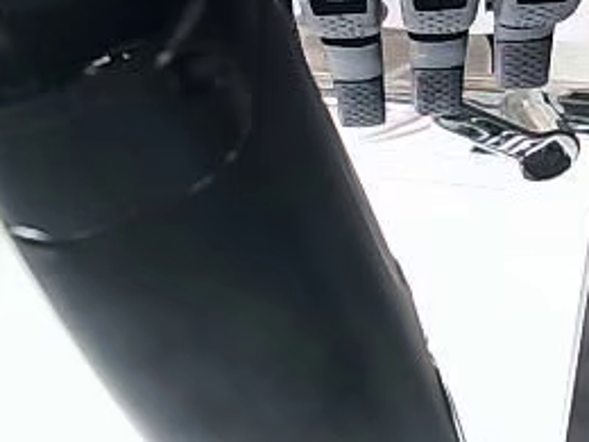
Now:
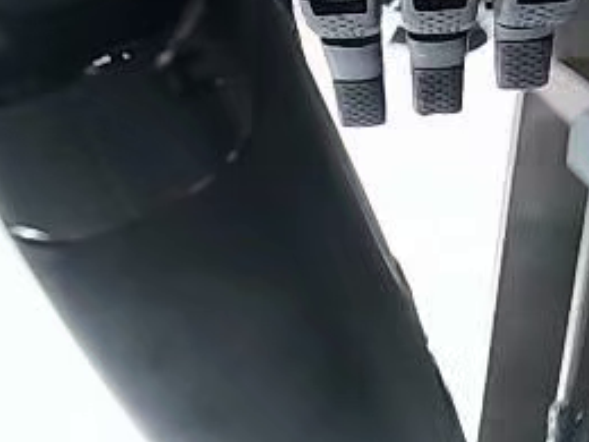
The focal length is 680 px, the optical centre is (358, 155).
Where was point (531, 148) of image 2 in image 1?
out of view
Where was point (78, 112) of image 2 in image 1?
on the gripper
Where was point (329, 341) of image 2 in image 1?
on the gripper
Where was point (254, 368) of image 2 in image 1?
on the gripper
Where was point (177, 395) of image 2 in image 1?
on the gripper
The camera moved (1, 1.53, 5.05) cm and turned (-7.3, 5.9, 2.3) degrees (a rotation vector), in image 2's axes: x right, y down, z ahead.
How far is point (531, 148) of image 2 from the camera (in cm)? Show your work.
Same point in image 1: out of view, so can't triangulate
Depth ≈ 46.0 cm
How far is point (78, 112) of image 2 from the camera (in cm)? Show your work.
Same point in image 1: it moves with the camera, so can't triangulate
Depth ≈ 5.2 cm
